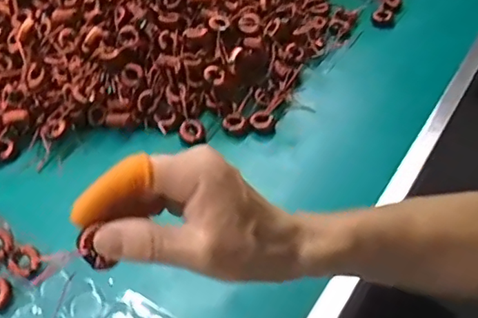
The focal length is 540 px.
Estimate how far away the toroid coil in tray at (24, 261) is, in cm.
46.0
